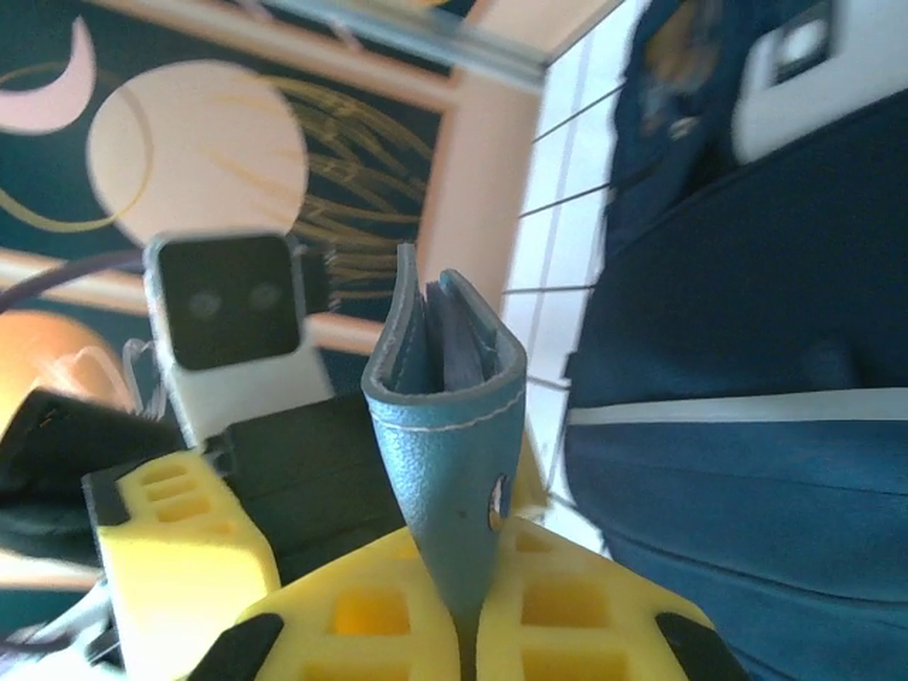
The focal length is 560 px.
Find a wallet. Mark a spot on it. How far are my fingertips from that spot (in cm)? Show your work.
Where the fingertips would meet: at (466, 553), depth ≈ 9.3 cm
Wallet: at (446, 369), depth ≈ 9.1 cm
Ahead = object depth − fingertip depth = 9.1 − 9.3 = -0.2 cm
Right of the fingertips ≈ -0.3 cm
Down from the fingertips ≈ -3.1 cm
Straight-line distance = √(ahead² + right² + down²) = √((-0.2)² + (-0.3)² + (-3.1)²) = 3.1 cm
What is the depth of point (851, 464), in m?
0.163
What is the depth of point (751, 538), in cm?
19.3
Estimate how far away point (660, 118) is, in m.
0.329
